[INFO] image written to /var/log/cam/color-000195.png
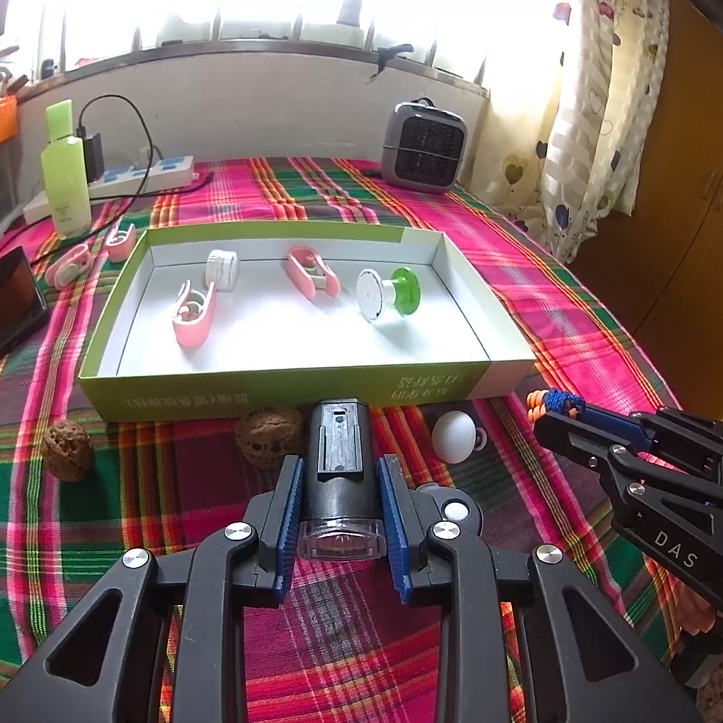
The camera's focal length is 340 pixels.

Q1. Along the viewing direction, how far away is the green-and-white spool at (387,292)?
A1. approx. 20.6 cm

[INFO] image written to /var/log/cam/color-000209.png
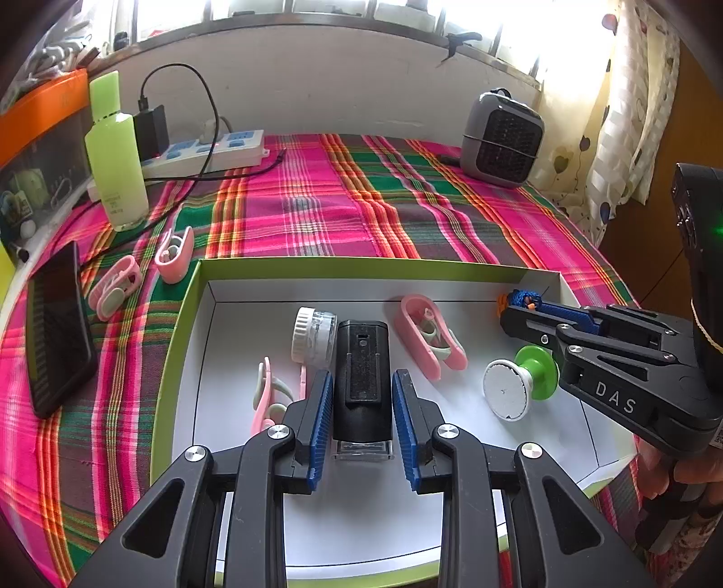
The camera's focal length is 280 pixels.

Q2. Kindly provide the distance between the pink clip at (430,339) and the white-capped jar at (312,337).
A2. approx. 6.2 cm

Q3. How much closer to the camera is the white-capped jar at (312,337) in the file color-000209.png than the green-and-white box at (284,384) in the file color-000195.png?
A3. 2.7 cm

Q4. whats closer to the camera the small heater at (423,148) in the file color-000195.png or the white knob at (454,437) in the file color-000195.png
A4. the white knob

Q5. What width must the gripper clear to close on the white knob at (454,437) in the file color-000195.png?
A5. approx. 2.4 cm

